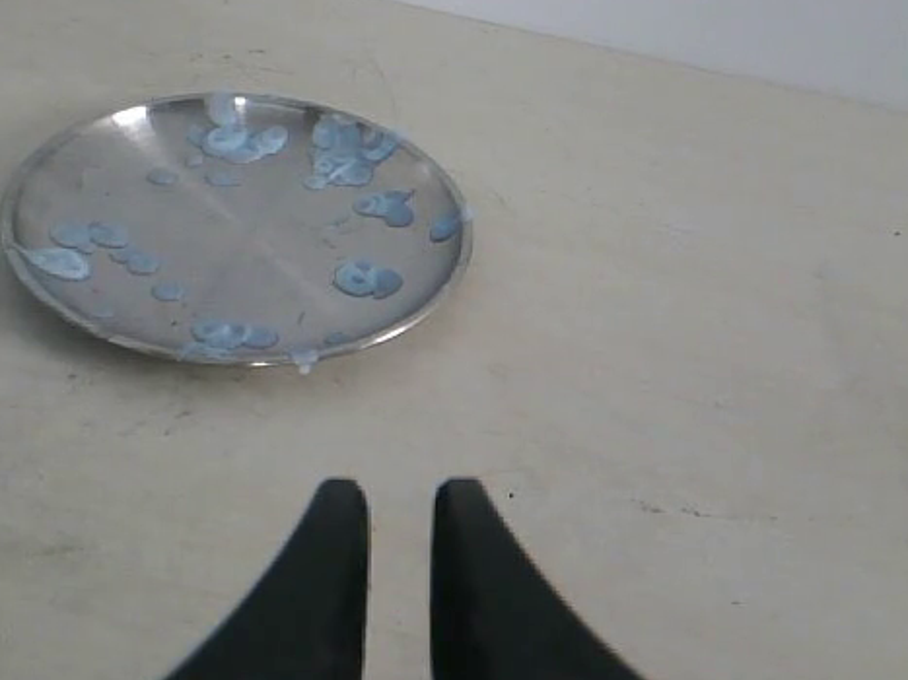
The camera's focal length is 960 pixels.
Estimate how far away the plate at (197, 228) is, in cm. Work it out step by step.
Actual size ≈ 20.1 cm
Edge pixels: (2, 213), (471, 245)
Apparent size = sqrt((471 - 2)^2 + (245 - 213)^2) = 470 px
Depth = focal length * actual size / apparent size = 960 * 20.1 / 470 = 41.1 cm
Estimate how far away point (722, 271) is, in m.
0.464
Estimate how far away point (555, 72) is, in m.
0.620
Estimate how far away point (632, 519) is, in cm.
33.5
